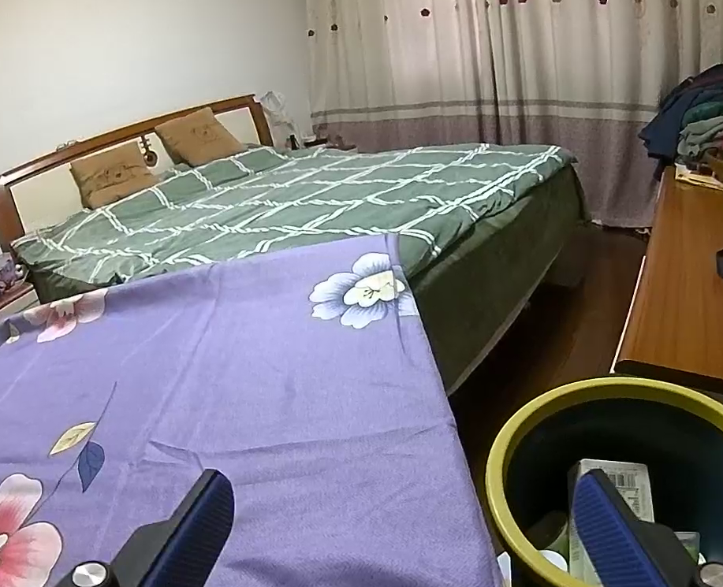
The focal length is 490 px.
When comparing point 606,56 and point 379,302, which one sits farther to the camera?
point 606,56

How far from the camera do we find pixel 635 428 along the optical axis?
0.377 metres

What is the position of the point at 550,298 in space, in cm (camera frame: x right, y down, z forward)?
(85.4, 0.9, 208.1)

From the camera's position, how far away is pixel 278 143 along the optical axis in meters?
3.463

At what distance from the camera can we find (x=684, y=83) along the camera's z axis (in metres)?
2.062

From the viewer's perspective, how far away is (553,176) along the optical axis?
5.984 feet

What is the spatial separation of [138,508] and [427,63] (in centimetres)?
332.2

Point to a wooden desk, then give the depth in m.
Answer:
(683, 299), 0.735 m

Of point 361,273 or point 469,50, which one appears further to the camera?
point 469,50

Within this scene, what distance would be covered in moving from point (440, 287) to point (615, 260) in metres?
1.699

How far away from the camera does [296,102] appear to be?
3.547 metres

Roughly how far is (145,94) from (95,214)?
0.967m

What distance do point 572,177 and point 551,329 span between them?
0.748 m

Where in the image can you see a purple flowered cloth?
(218,402)

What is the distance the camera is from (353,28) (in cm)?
323.4

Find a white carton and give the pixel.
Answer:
[628,488]

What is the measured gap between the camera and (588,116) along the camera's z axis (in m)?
2.564

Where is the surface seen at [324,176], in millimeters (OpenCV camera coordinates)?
(-173, -536, 2180)

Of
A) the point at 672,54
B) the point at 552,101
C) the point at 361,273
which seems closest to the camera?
the point at 361,273

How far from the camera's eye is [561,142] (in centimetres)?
269.7
